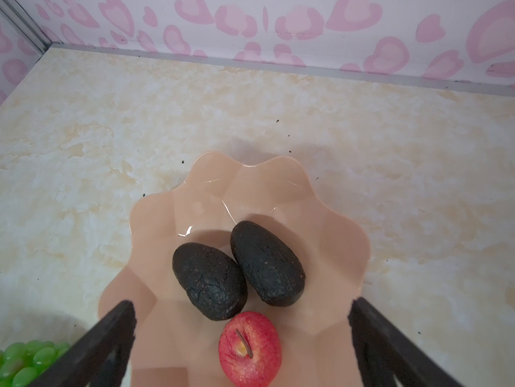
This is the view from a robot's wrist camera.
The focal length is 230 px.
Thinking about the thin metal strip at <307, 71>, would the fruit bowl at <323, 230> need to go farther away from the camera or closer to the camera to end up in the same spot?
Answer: Farther.
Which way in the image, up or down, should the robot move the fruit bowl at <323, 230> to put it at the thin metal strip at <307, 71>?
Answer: Up.
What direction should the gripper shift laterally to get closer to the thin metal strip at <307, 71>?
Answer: Right.
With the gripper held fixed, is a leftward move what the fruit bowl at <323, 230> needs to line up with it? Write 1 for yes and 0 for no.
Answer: 1
